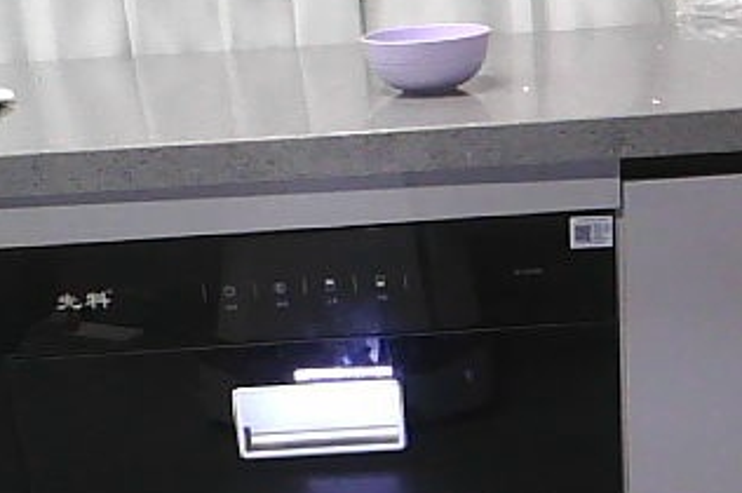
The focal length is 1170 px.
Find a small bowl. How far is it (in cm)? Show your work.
Pixel: (421, 57)
Edges: (367, 58), (482, 58)
Span in the image = 482 − 367 = 115 px
Real span ≈ 11.4 cm
Depth = focal length × real span ÷ span in the image = 1170 × 11.4 ÷ 115 = 116.0 cm
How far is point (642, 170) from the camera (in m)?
1.045
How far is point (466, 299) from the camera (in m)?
1.091
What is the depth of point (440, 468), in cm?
115.4
